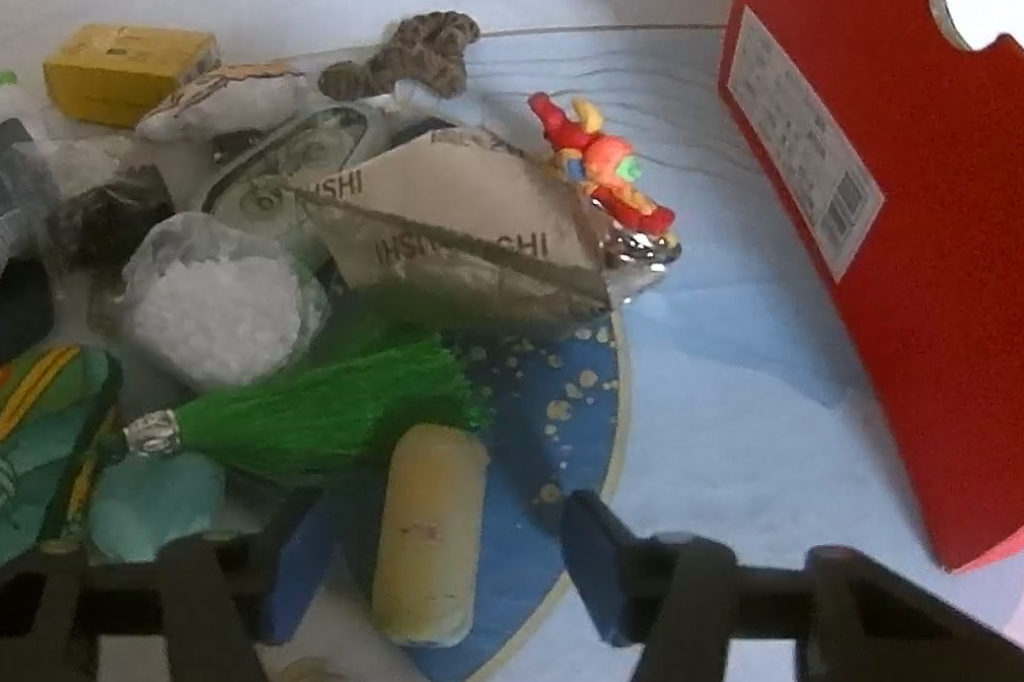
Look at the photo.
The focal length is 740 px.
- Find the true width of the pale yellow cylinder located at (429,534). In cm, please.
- 2.2 centimeters
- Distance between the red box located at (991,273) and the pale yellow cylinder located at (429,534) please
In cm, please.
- 14.2 centimeters
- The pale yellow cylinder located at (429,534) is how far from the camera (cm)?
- 15.6 centimeters
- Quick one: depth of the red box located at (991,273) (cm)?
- 13.4 centimeters
